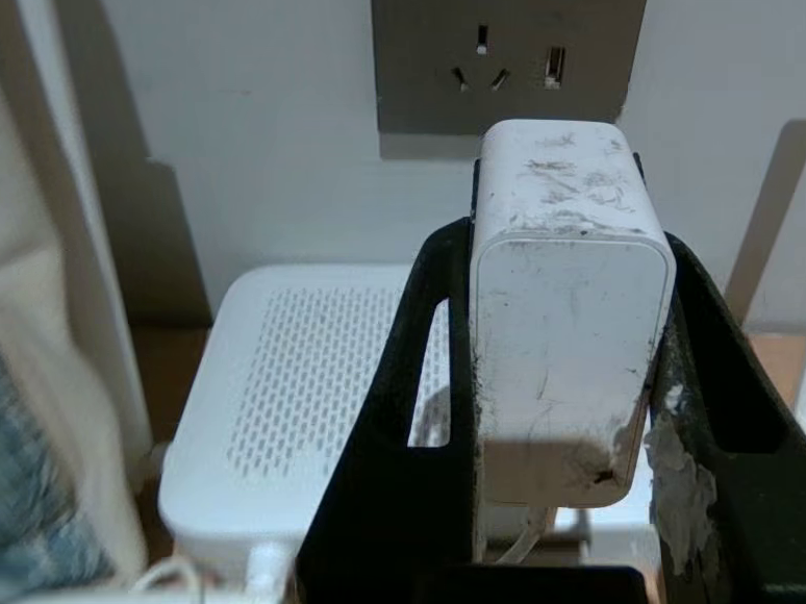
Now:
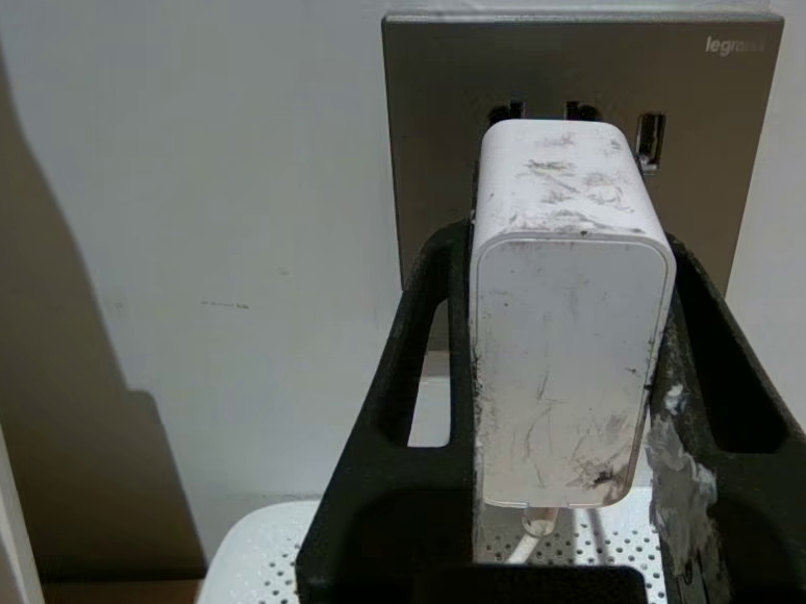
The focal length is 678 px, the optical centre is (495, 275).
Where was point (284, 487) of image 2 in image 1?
[278, 254]
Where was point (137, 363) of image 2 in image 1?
[161, 137]
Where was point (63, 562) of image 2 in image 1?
hidden
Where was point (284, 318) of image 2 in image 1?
[281, 106]
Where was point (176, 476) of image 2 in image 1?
[191, 241]
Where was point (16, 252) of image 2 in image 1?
[63, 38]
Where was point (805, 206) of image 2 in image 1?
[691, 34]
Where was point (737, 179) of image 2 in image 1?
[636, 5]
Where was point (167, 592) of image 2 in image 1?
[183, 337]
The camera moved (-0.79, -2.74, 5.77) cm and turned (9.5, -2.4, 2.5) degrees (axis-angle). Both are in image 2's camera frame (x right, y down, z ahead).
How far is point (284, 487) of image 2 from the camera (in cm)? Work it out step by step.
Same point in image 1: (278, 254)
Lens distortion: small
Without the rotation = (278, 254) rotated by (-9.5, 2.4, -2.5) degrees = (309, 375)
Disparity in y = 375 - 487 = -112 px
Pixels from centre = 375 - 275 = 100 px
Depth = (focal length · move down - pixels from centre · move ahead) / disparity = (678 · (-2.74) - 100 · 5.77) / (-112) = (-1857.72 - 577) / (-112) = -2434.72 / (-112) = 21.7 cm
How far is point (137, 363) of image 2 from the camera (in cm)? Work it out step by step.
Same point in image 1: (161, 137)
Lens distortion: small
Without the rotation = (161, 137) rotated by (-9.5, 2.4, -2.5) degrees = (198, 266)
Disparity in y = 266 - 363 = -97 px
Pixels from centre = 266 - 275 = -9 px
Depth = (focal length · move down - pixels from centre · move ahead) / disparity = (678 · (-2.74) - (-9) · 5.77) / (-97) = (-1857.72 - (-51.93)) / (-97) = -1805.79 / (-97) = 18.6 cm
